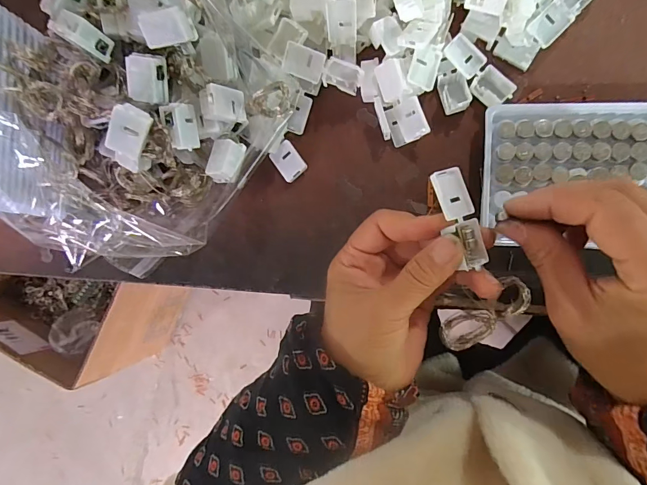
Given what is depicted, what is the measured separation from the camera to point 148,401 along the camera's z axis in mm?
1110

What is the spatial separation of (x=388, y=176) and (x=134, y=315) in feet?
2.45

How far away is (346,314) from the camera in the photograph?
224mm

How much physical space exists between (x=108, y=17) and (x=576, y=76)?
0.30 m

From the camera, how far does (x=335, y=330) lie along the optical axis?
0.23m

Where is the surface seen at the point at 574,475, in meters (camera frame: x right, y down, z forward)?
(0.131, 0.121, 0.195)

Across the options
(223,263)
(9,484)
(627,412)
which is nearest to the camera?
(627,412)

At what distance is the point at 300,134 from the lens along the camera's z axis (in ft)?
0.97

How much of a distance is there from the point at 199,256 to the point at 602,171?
0.29 metres

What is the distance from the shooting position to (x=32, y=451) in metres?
1.18

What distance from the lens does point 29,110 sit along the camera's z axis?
252 mm

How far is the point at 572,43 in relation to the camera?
26.9 centimetres

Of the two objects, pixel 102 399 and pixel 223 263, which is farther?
pixel 102 399

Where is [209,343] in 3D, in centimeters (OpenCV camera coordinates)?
(-32.0, 28.6, 109.6)

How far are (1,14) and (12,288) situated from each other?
963mm

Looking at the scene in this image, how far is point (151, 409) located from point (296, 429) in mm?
1067

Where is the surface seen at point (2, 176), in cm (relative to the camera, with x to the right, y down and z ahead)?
(-20.3, -4.2, 25.3)

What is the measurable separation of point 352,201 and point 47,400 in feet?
4.21

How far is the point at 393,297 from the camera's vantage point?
0.692ft

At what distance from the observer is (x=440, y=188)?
20.7 centimetres

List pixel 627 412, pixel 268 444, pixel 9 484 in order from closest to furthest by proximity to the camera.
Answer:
pixel 627 412
pixel 268 444
pixel 9 484

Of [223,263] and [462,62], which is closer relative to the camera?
[462,62]

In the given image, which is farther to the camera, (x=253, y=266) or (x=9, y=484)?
(x=9, y=484)
